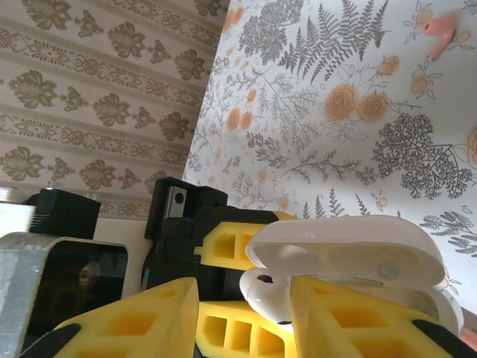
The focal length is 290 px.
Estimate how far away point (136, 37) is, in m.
0.58
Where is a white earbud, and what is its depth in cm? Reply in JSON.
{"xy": [265, 289], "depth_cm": 10.0}
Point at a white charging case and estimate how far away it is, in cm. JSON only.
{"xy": [381, 256], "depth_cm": 8.0}
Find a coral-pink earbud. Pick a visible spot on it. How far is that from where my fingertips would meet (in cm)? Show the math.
Where the fingertips would meet: pixel (244, 289), depth ≈ 9.3 cm
Coral-pink earbud: pixel (441, 26), depth ≈ 22.2 cm
Ahead = object depth − fingertip depth = 22.2 − 9.3 = 12.9 cm
Right of the fingertips ≈ 15.4 cm
Down from the fingertips ≈ -15.3 cm
Straight-line distance = √(ahead² + right² + down²) = √(12.9² + 15.4² + (-15.3)²) = 25.3 cm
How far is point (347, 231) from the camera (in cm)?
8.1
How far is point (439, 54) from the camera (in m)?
0.23
